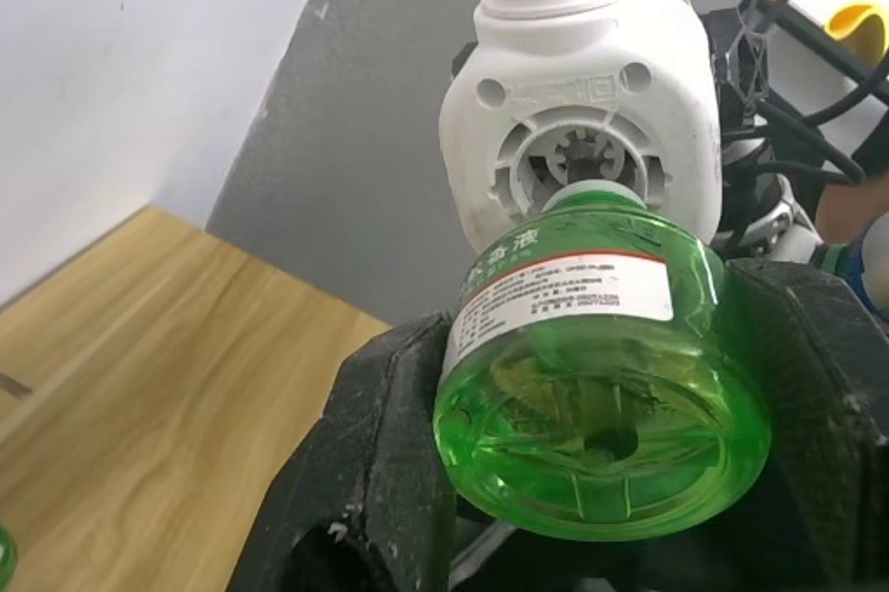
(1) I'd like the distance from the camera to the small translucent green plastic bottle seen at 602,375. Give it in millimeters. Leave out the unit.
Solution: 81
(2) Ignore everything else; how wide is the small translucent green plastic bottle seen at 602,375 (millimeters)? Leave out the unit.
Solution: 36
